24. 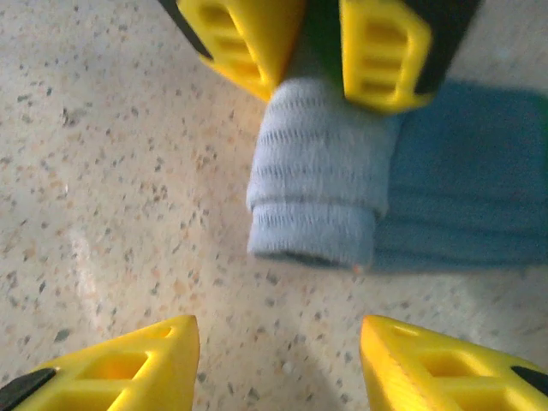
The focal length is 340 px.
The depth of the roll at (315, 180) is 0.095 m.
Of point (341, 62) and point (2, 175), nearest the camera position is point (341, 62).
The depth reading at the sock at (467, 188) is 0.127 m.
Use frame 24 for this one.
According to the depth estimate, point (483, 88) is 0.144 m from the camera.
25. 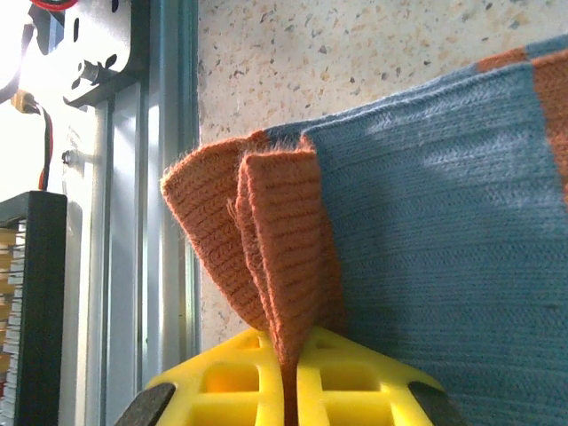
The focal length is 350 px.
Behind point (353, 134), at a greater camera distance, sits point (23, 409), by 0.069 m.
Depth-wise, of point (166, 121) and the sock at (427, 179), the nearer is the sock at (427, 179).
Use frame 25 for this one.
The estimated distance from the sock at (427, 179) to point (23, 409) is 0.210 m.
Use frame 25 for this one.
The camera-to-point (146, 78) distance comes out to 0.176 m.
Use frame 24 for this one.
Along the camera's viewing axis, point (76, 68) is 0.147 m out.
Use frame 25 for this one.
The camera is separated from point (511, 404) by 0.074 m.
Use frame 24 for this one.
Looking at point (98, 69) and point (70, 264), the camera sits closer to point (70, 264).
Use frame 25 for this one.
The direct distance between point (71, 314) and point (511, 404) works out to 0.200 m.
